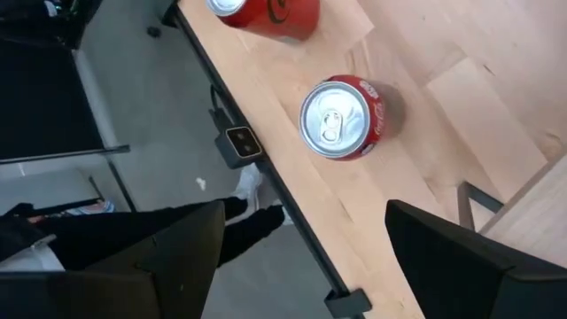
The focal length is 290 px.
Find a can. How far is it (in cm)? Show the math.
Location: (343, 110)
Edge pixels: (340, 160), (344, 75)
Apparent size = √((344 - 340)² + (160 - 75)²) = 85 px
True size ≈ 5.9 cm
Distance = focal length × true size / apparent size = 290 × 5.9 / 85 = 20.1 cm
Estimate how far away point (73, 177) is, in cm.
224.0
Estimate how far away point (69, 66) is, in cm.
211.2
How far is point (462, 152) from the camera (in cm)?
27.1
